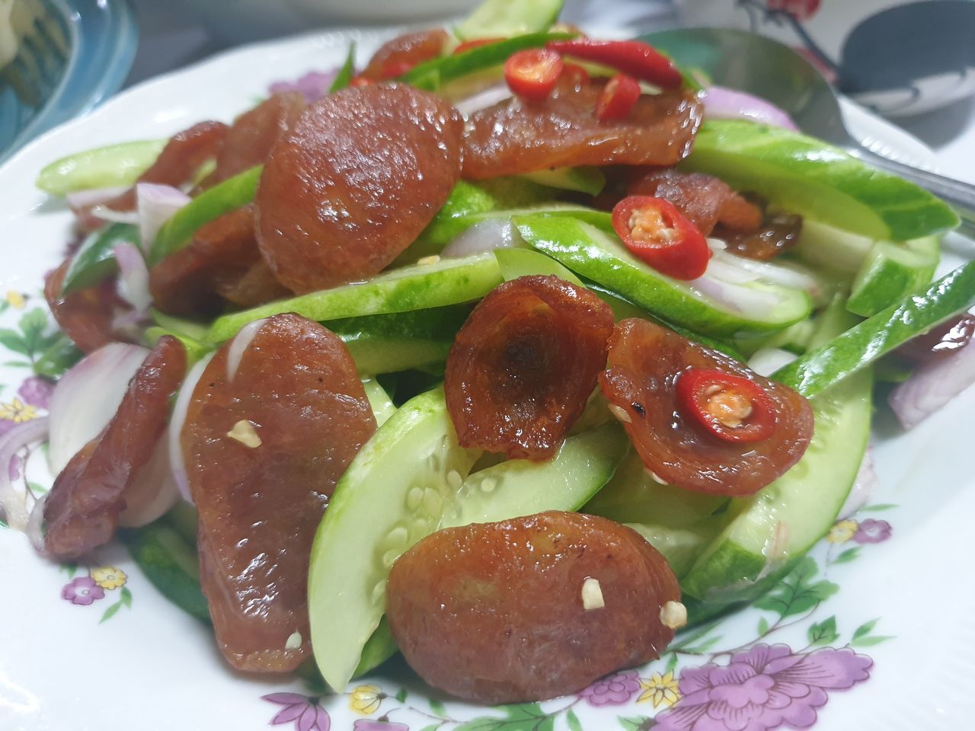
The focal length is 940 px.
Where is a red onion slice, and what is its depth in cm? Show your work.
Pixel: (177, 427)
Opposite edges: (183, 499), (202, 357)
Span in pixels = sqrt((202 - 183)**2 + (499 - 357)**2) = 143 px
Actual span ~ 2.1 cm
Distance from the camera = focal length * actual span / span in pixels = 940 * 2.1 / 143 = 13.8 cm
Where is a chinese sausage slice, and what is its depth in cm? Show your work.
Pixel: (268, 477)
Opposite edges: (247, 668), (289, 314)
Span in pixels = sqrt((289 - 247)**2 + (668 - 314)**2) = 356 px
Actual span ~ 5.1 cm
Distance from the camera = focal length * actual span / span in pixels = 940 * 5.1 / 356 = 13.5 cm
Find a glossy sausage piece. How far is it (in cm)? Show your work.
Pixel: (529, 605)
Opposite edges: (389, 620), (679, 594)
Span in pixels = sqrt((679 - 389)**2 + (620 - 594)**2) = 291 px
Actual span ~ 3.9 cm
Distance from the camera = focal length * actual span / span in pixels = 940 * 3.9 / 291 = 12.6 cm
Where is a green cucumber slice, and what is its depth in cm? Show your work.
Pixel: (378, 526)
Opposite edges: (320, 670), (439, 389)
Span in pixels = sqrt((439 - 320)**2 + (670 - 389)**2) = 305 px
Actual span ~ 4.2 cm
Distance from the camera = focal length * actual span / span in pixels = 940 * 4.2 / 305 = 12.9 cm
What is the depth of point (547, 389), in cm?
14.0
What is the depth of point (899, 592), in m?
0.134
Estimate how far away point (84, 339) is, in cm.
17.4
